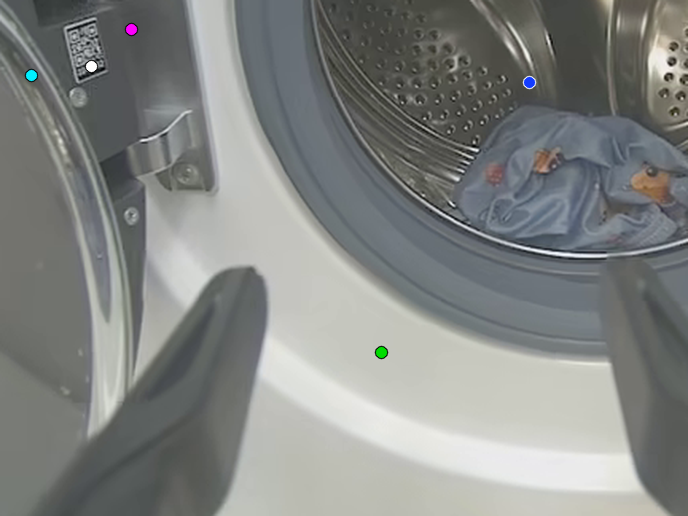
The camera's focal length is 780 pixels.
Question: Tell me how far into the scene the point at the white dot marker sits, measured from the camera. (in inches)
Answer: 11.1

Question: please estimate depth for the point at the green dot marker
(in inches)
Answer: 16.1

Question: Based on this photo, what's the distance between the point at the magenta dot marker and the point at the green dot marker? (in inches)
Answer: 7.9

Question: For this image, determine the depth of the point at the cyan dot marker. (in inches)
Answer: 6.5

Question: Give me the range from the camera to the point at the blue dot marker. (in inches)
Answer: 23.3

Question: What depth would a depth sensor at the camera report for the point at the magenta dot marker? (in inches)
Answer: 12.1

